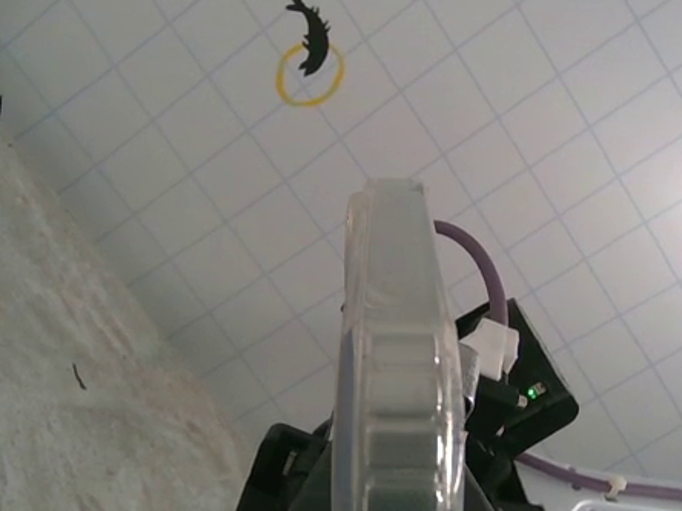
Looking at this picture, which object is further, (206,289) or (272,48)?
(206,289)

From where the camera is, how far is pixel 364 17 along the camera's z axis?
65.0 centimetres

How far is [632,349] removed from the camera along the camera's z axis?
698 millimetres

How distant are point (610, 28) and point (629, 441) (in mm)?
491

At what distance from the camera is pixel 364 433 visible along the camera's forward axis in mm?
62

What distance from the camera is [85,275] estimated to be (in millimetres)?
628

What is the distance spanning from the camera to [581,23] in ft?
2.045

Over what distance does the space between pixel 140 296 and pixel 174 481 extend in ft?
0.862

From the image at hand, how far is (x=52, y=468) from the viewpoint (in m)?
0.463

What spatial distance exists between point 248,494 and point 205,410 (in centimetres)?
44.7

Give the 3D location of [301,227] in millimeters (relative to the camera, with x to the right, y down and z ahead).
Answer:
(-45, -32, 712)

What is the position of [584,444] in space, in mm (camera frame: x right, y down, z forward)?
(306, 237, 733)

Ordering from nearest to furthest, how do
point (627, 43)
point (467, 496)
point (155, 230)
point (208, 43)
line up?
point (467, 496) → point (627, 43) → point (208, 43) → point (155, 230)

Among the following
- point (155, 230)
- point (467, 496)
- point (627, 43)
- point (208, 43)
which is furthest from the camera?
point (155, 230)

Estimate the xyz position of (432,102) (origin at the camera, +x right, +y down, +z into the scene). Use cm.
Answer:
(10.1, -16.9, 66.1)

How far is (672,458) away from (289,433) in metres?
0.675

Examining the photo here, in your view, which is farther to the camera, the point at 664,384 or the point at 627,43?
the point at 664,384

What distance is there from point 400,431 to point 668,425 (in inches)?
31.12

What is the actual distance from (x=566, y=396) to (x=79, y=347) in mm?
441

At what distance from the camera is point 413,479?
2.35 inches

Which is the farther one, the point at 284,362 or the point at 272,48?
the point at 284,362

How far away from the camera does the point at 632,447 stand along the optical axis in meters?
0.726

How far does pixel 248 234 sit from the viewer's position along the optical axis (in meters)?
0.721
